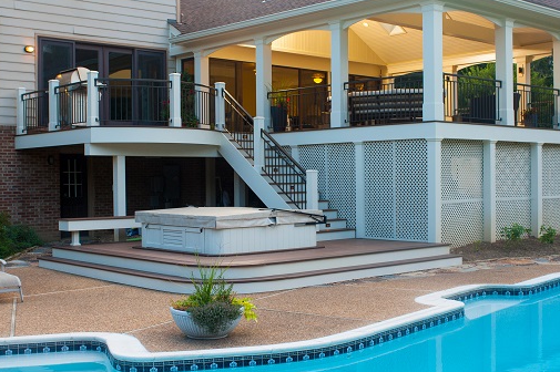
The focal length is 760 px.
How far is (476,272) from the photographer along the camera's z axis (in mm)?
13000

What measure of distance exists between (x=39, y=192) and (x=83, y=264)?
476 centimetres

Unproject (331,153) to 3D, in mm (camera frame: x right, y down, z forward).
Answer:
(1071, -688, 15931)

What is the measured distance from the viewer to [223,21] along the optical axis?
1793 cm

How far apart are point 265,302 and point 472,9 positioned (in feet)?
27.4

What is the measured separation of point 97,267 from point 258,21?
22.7ft

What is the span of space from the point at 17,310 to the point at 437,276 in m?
6.70

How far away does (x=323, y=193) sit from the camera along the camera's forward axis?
52.5 ft

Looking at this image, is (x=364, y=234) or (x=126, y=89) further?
(x=126, y=89)

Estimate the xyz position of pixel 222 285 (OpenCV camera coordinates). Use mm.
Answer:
(-633, 1087, 8305)

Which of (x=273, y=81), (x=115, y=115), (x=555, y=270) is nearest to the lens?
(x=555, y=270)

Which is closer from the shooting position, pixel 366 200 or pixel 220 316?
pixel 220 316

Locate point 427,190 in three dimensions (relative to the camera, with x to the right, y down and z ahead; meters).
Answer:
(2.78, 0.09, 14.34)

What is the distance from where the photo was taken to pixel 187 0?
21.7 m

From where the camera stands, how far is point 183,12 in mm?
20617

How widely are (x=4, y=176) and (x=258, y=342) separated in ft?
35.1

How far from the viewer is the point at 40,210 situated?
1723 cm

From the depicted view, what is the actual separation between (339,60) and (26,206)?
7.71 metres

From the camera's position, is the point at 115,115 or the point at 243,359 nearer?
the point at 243,359

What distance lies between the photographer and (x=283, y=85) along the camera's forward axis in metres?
21.5

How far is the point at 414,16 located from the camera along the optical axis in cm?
1698

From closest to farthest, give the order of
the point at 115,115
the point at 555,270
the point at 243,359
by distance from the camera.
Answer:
the point at 243,359, the point at 555,270, the point at 115,115

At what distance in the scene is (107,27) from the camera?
18.1m
